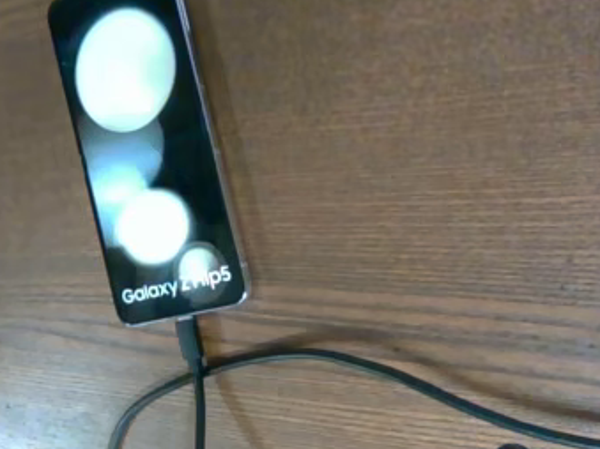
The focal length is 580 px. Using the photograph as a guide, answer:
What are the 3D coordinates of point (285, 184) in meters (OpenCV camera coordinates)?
(-0.007, -0.017, 0.252)

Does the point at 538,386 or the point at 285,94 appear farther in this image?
the point at 285,94

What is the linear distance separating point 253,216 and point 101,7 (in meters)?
0.12

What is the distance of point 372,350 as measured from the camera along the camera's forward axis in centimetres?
24.3

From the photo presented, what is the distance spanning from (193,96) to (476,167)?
0.12 meters

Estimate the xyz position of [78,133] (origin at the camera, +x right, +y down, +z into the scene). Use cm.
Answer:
(-10.9, -4.5, 27.4)

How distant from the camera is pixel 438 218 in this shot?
233mm

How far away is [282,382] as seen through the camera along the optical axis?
25.5cm

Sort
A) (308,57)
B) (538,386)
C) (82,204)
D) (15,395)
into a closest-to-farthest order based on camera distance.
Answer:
(538,386)
(308,57)
(82,204)
(15,395)

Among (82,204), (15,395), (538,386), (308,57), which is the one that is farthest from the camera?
(15,395)

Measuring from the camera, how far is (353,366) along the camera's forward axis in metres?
0.24

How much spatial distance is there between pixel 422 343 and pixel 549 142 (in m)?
0.09

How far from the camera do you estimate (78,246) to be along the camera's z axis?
0.942 feet

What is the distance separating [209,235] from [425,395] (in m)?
0.11

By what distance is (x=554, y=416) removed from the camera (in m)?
0.22

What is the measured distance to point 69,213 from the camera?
0.946 feet

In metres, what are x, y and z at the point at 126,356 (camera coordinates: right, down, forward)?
(-0.088, 0.067, 0.281)

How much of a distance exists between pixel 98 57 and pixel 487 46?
0.558 ft

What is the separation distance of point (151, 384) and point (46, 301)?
0.08 meters

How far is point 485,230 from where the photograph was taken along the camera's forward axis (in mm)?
228

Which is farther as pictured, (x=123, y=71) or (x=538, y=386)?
(x=123, y=71)

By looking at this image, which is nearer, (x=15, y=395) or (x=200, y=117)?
(x=200, y=117)

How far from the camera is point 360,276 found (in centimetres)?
24.3
